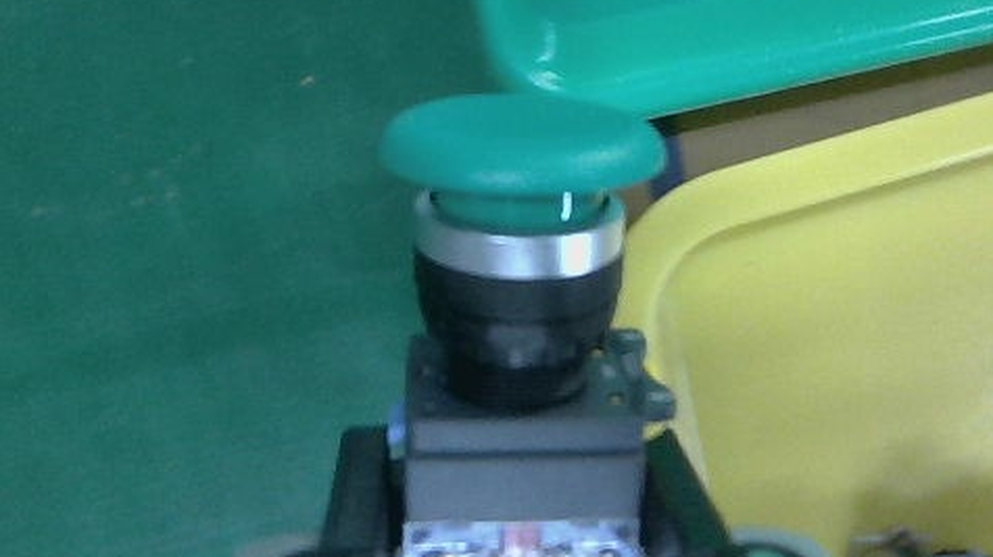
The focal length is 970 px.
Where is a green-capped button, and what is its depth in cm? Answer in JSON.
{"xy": [507, 159], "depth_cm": 12.8}
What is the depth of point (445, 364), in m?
0.141
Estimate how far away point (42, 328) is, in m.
0.173
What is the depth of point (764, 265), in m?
0.258
